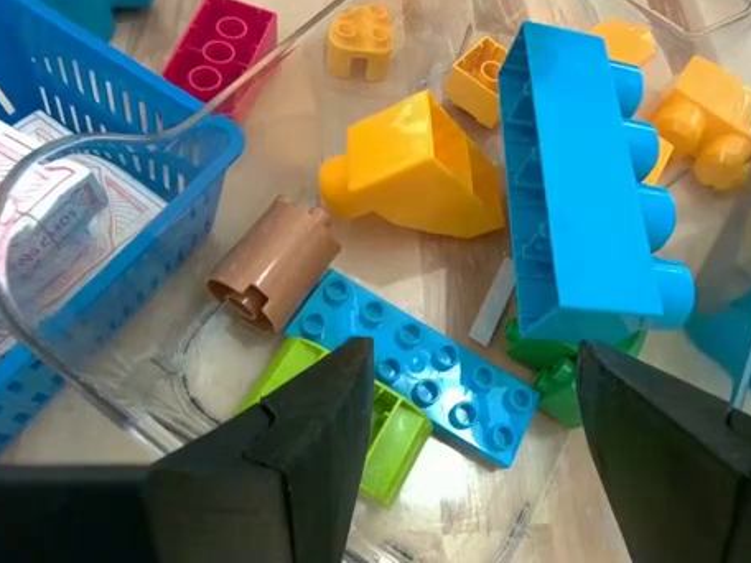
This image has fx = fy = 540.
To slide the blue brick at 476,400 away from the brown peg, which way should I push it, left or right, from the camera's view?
right
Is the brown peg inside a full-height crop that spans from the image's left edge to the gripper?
yes
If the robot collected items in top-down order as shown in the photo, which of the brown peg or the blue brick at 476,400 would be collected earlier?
the brown peg
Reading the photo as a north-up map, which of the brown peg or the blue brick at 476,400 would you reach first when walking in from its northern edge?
the brown peg
